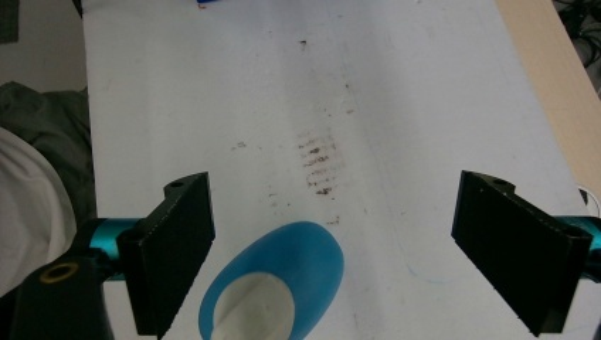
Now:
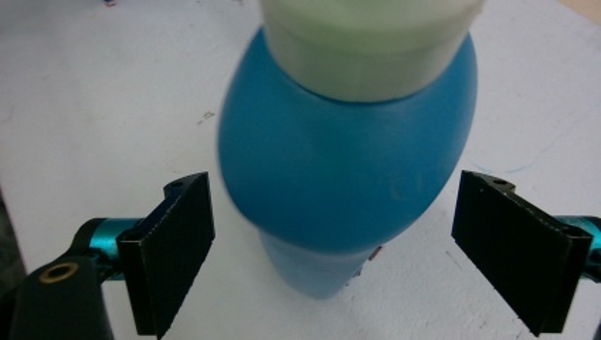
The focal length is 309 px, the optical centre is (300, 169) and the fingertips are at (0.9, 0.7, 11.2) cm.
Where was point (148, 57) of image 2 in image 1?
[215, 72]
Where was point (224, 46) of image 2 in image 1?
[275, 85]
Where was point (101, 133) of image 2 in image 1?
[164, 128]
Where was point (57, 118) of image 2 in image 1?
[137, 101]
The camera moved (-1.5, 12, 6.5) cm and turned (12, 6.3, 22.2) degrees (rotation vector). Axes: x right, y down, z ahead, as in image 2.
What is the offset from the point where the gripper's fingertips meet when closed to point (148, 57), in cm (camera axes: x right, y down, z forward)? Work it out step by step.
In image 1: (215, 72)
Lens distortion: small
Corrected for the turn = (215, 72) rotated by (-12, -6.3, -22.2) degrees = (162, 181)
Parallax in y = 181 - 57 = 124 px
Pixels from centre = 181 - 169 = 12 px
Depth = (focal length · move down - pixels from centre · move ahead) / parallax = (309 · 12 - 12 · 6.5) / 124 = (3708 - 78) / 124 = 3630 / 124 = 29.3 cm
Right of the camera = (x - centre x) · depth / focal length = (148 - 300) · 29.3 / 309 = -14.4 cm
Down from the camera = (y - centre y) · depth / focal length = (57 - 169) · 29.3 / 309 = -10.6 cm
From the fingertips = (right, down, depth) - fingertips = (-14.4, -10.6, 29.3) - (0.9, 0.7, 11.2) = (-15.3, -11.3, 18.1) cm
Would the fingertips close on that exact spot? no
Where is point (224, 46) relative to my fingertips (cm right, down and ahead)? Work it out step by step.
In image 1: (275, 85)
Lens distortion: small
Corrected for the turn = (275, 85) rotated by (-12, -6.3, -22.2) degrees = (225, 171)
Parallax in y = 171 - 46 = 125 px
Pixels from centre = 171 - 169 = 2 px
Depth = (focal length · move down - pixels from centre · move ahead) / parallax = (309 · 12 - 2 · 6.5) / 125 = (3708 - 13) / 125 = 3695 / 125 = 29.6 cm
Right of the camera = (x - centre x) · depth / focal length = (224 - 300) · 29.6 / 309 = -7.3 cm
Down from the camera = (y - centre y) · depth / focal length = (46 - 169) · 29.6 / 309 = -11.8 cm
From the fingertips = (right, down, depth) - fingertips = (-7.3, -11.8, 29.6) - (0.9, 0.7, 11.2) = (-8.2, -12.5, 18.4) cm
Would the fingertips close on that exact spot? no
